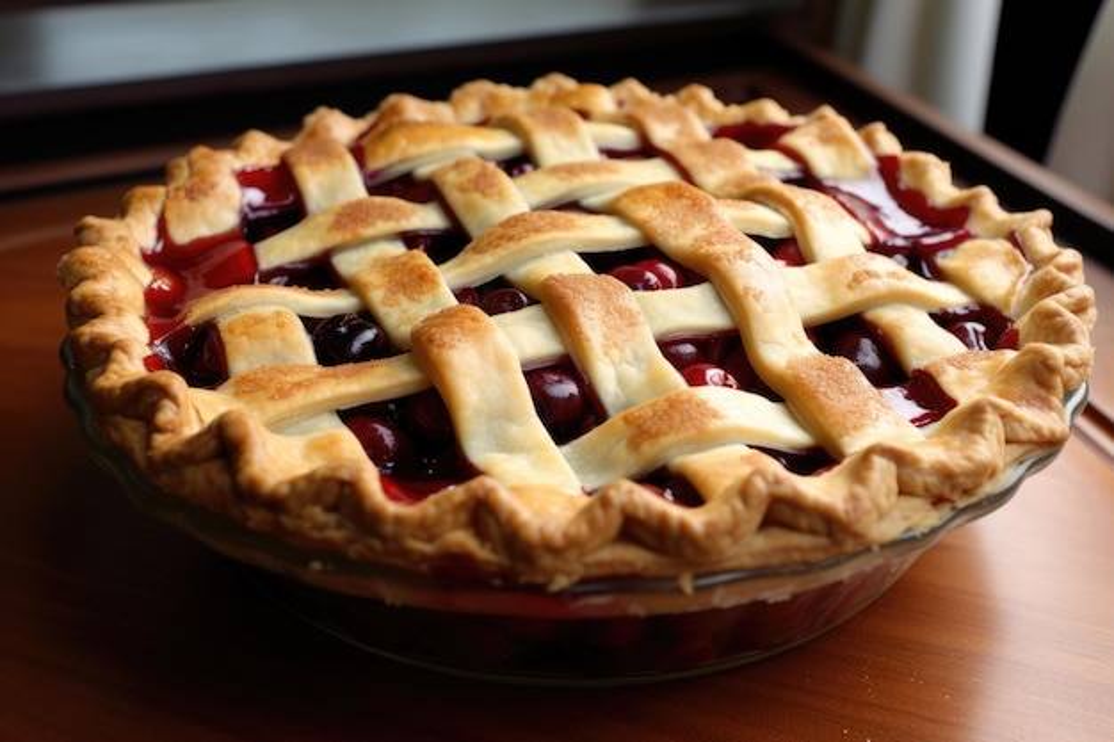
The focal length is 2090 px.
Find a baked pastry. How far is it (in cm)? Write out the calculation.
Pixel: (579, 331)
Opposite edges: (73, 324), (1084, 338)
Span in pixels = √((1084 − 73)² + (338 − 324)²) = 1011 px
Physical span ≈ 25.3 cm
Depth = focal length × physical span / span in pixels = 2090 × 25.3 / 1011 = 52.3 cm
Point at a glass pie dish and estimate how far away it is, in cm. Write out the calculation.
Pixel: (554, 616)
Opposite edges: (91, 452), (1052, 459)
Span in pixels = √((1052 − 91)² + (459 − 452)²) = 961 px
Physical span ≈ 21.8 cm
Depth = focal length × physical span / span in pixels = 2090 × 21.8 / 961 = 47.4 cm
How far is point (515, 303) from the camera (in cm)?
53.2
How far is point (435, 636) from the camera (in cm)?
48.0
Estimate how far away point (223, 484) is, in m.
0.464
